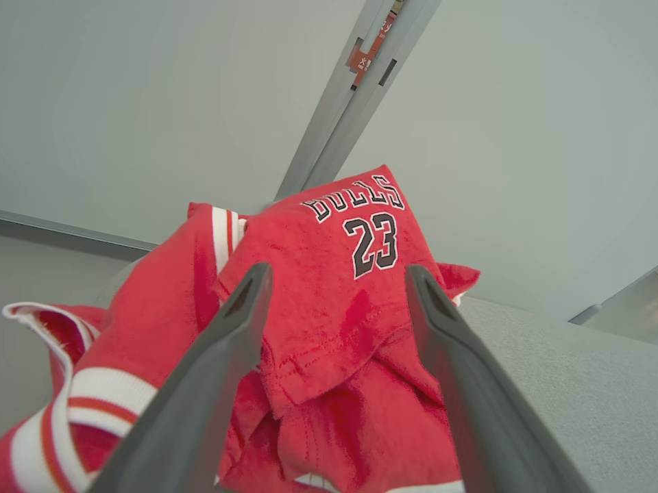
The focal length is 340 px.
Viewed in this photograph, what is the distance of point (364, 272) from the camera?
172 millimetres

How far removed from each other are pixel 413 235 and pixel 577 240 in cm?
76.0

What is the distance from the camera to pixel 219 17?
1.354ft

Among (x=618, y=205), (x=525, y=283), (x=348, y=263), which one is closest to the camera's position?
(x=348, y=263)

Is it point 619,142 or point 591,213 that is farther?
point 591,213

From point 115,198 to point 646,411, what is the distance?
0.787m

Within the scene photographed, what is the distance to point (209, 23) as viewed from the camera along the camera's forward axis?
0.414 m

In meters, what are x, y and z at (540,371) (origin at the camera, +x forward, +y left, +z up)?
(0.343, -0.222, -0.131)

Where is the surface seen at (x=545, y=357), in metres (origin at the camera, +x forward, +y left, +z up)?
(0.375, -0.247, -0.126)

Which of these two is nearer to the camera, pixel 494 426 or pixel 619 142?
pixel 494 426

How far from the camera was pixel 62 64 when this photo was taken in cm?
41.4

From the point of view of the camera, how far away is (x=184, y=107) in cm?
46.9

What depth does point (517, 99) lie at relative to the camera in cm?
52.9

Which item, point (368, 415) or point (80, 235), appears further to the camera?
point (80, 235)

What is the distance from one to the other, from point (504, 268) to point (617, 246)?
29.0 cm

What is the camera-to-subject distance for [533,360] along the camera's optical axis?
0.353 metres

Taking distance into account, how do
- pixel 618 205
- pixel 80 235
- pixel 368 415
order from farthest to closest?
pixel 618 205 > pixel 80 235 > pixel 368 415

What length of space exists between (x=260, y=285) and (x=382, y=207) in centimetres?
11.8

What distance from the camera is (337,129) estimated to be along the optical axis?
0.524 meters

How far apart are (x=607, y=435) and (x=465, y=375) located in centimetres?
37.5

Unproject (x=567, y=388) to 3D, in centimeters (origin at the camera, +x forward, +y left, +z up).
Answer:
(34.1, -25.1, -14.9)

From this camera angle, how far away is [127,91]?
1.460 ft

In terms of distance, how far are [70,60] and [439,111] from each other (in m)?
0.492
